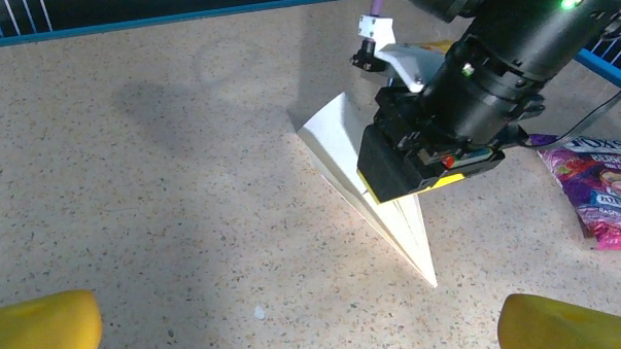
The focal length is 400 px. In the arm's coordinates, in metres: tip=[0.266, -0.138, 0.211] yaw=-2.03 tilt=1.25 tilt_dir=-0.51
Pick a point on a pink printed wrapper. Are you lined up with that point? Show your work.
Pink printed wrapper: pixel (590, 181)
Spot straight below the gripper: below the picture
Error right in the picture ≈ 0.326 m
Error up in the picture ≈ 0.236 m
Picture right, in the arm's axes = (cos(yaw), sin(yaw)) = (cos(-2.03), sin(-2.03)) = (-0.443, -0.896)
Picture up, in the arm's axes = (-sin(yaw), cos(yaw)) = (0.896, -0.443)
Move = error right * picture right + error up * picture up = 0.326 * (-0.443, -0.896) + 0.236 * (0.896, -0.443) = (0.067, -0.397) m
Target = tip + move = (0.266, -0.138) + (0.067, -0.397) = (0.333, -0.535) m
Length of the move = sqrt(0.067^2 + (-0.397)^2) = 0.403 m
Lined up (within 0.02 m)? 0.403 >= 0.02, so no
